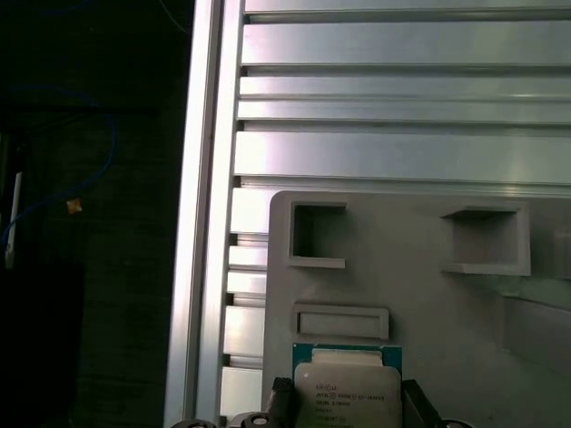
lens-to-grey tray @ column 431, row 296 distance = 0.218 metres
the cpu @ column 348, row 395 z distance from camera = 0.121 metres
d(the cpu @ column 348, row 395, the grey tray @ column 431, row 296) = 0.120 metres
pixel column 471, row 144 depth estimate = 0.231 metres
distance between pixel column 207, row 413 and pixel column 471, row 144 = 0.246 metres
